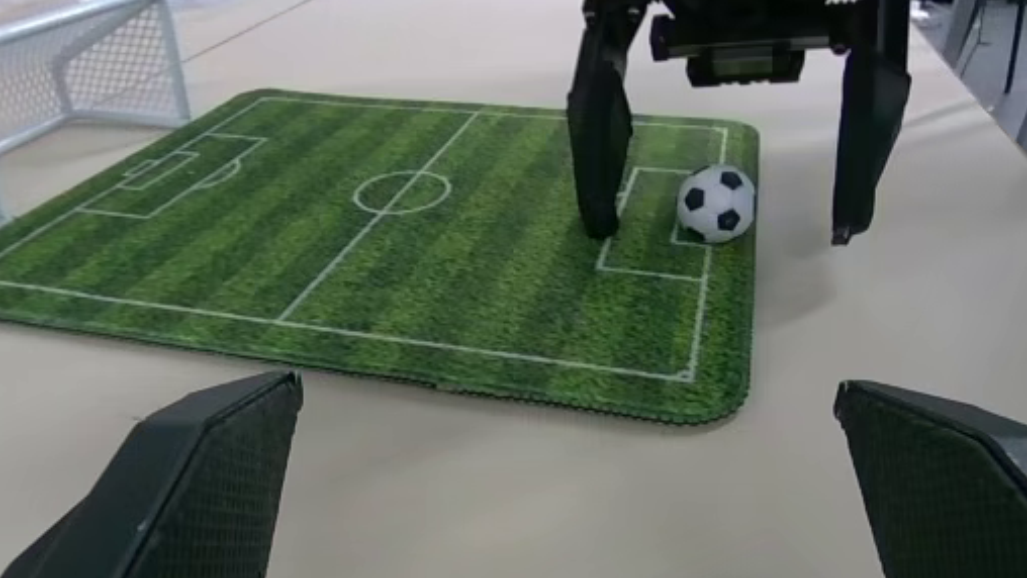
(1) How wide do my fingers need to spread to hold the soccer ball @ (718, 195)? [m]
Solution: 0.022
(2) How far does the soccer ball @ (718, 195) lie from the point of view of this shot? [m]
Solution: 0.226
